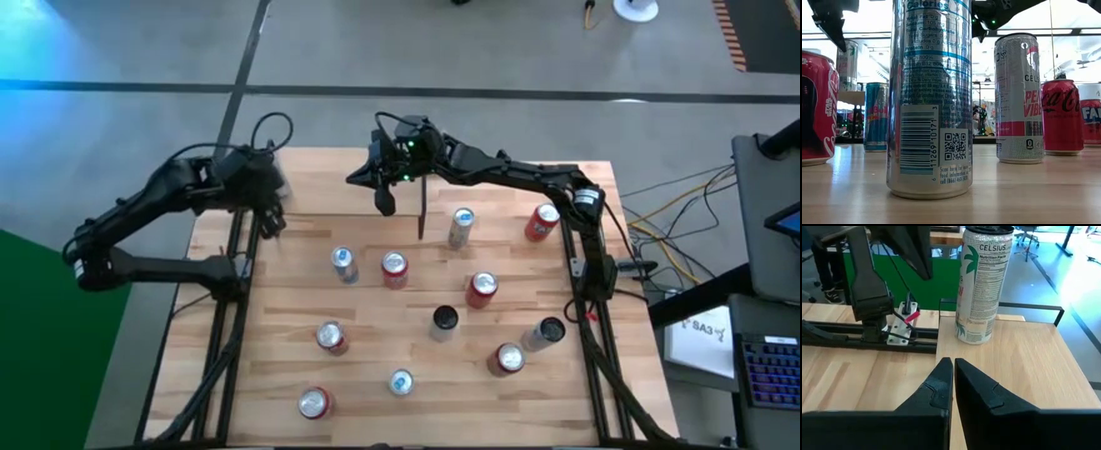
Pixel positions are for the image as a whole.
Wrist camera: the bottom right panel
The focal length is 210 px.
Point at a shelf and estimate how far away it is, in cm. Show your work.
Location: (1025, 363)
Endpoints: (938, 340), (1084, 375)
Span in the image = √((1084 - 938)² + (375 - 340)²) = 150 px
True span ≈ 20.2 cm
Depth = focal length × true span / span in the image = 210 × 20.2 / 150 = 28.3 cm
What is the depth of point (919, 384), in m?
0.43
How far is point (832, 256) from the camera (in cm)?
169.0
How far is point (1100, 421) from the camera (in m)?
0.04
